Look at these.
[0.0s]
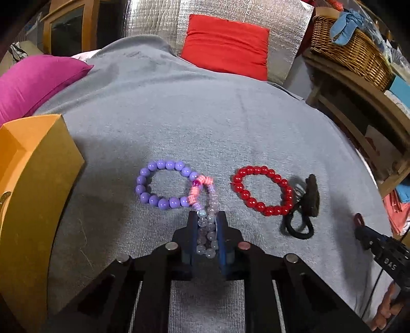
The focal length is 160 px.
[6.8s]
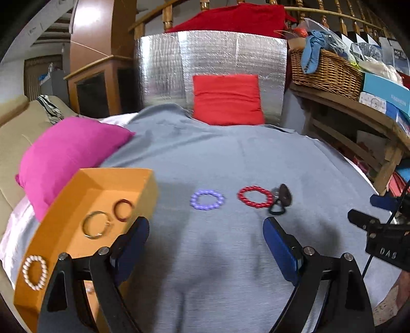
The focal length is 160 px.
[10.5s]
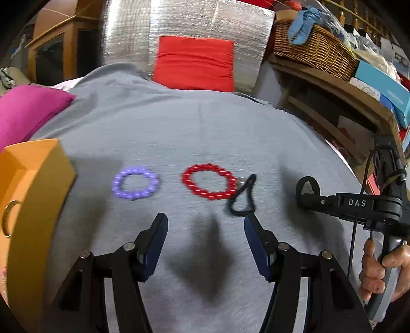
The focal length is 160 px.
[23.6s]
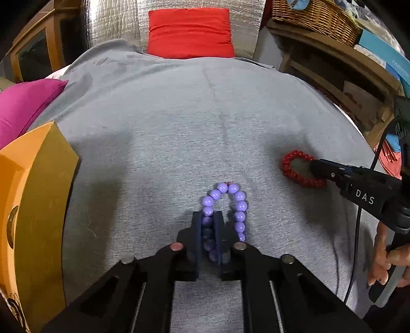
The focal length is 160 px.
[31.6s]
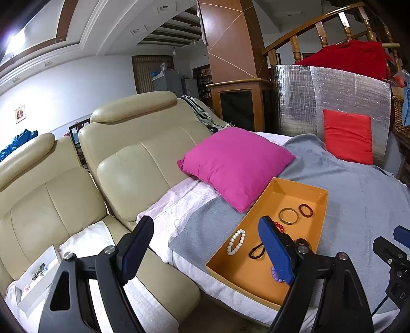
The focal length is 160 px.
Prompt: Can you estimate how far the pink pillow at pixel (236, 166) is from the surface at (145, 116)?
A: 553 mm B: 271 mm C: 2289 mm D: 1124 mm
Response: A: 553 mm

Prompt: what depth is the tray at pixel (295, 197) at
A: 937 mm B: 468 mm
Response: B: 468 mm

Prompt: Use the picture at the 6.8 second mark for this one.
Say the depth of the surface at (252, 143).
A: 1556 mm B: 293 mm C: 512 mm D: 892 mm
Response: C: 512 mm

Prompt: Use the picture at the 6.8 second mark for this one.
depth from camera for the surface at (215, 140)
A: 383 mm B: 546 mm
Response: B: 546 mm

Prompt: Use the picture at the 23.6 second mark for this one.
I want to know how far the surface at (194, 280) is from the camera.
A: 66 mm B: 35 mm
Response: A: 66 mm

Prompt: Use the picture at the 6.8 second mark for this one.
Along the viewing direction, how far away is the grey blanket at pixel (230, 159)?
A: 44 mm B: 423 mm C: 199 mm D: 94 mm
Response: B: 423 mm

